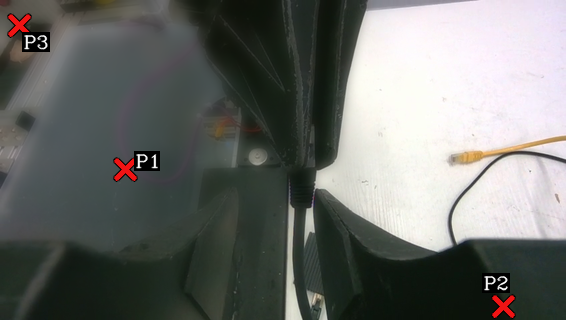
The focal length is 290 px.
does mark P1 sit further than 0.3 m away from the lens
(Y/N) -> Y
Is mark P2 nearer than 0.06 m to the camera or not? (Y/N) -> Y
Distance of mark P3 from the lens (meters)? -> 2.059
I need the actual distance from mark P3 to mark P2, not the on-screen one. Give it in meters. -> 2.946
